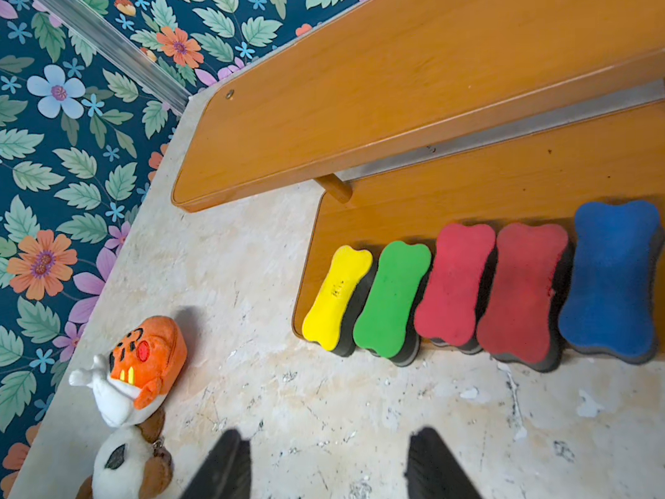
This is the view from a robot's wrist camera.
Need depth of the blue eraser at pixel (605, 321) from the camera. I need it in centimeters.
about 18.9 centimeters
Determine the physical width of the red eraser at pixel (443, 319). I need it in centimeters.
about 2.9 centimeters
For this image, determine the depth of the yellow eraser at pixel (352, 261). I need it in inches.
about 12.0 inches
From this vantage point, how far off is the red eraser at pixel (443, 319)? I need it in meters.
about 0.238 meters
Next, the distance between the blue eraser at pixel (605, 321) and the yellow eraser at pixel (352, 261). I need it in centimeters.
about 15.6 centimeters
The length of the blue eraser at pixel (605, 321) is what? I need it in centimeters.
about 7.0 centimeters
